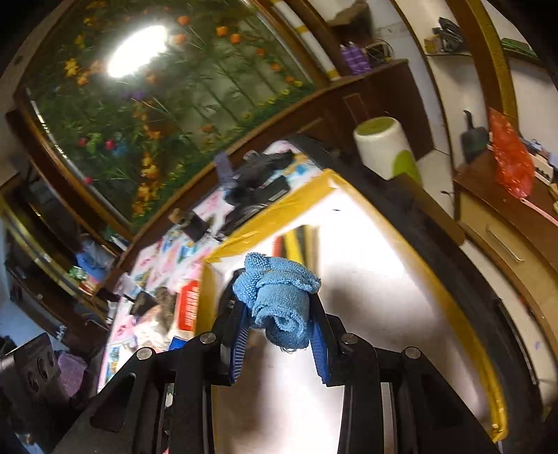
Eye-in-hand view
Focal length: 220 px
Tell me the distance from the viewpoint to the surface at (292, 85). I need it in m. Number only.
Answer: 1.096
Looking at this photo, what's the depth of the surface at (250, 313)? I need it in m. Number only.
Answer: 0.110
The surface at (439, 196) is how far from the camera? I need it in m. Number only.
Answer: 1.001
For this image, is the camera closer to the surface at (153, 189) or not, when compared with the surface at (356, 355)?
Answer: no
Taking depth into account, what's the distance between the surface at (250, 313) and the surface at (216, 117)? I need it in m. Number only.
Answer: 1.423
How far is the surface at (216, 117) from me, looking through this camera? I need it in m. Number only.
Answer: 1.193
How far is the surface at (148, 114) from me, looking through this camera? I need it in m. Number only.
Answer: 1.036
